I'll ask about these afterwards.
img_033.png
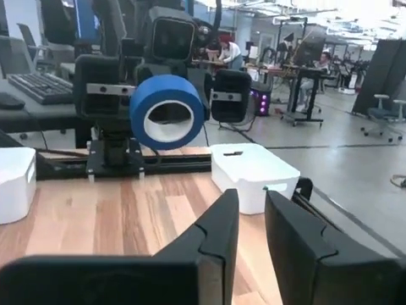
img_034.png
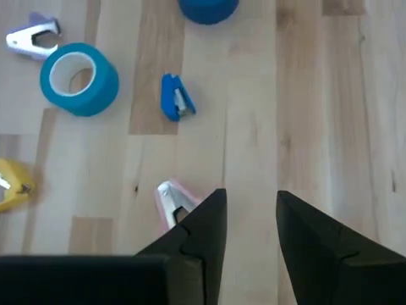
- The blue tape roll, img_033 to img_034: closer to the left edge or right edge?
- left edge
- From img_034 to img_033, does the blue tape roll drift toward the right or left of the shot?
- right
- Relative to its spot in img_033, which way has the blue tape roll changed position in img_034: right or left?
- left
